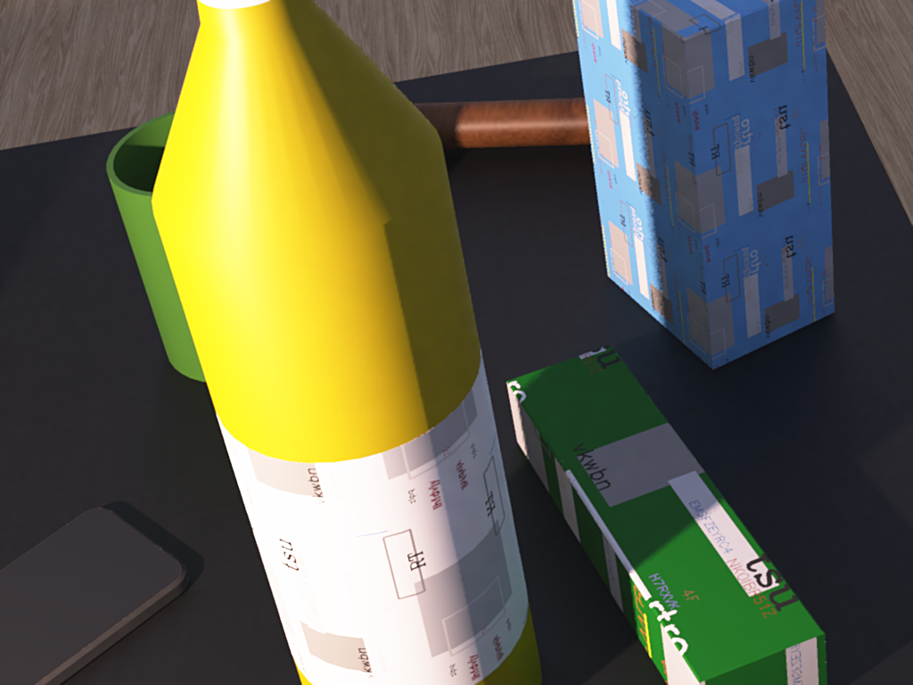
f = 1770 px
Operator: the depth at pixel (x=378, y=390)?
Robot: About 526 millimetres
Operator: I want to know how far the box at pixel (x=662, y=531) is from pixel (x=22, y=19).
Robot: About 2119 millimetres
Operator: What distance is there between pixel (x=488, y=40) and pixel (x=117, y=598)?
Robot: About 1678 millimetres
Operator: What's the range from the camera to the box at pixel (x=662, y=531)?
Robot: About 663 millimetres
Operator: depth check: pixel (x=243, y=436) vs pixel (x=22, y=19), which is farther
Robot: Pixel (x=22, y=19)
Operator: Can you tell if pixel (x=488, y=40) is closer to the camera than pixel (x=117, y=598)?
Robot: No
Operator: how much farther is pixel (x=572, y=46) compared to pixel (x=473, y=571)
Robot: About 1677 millimetres
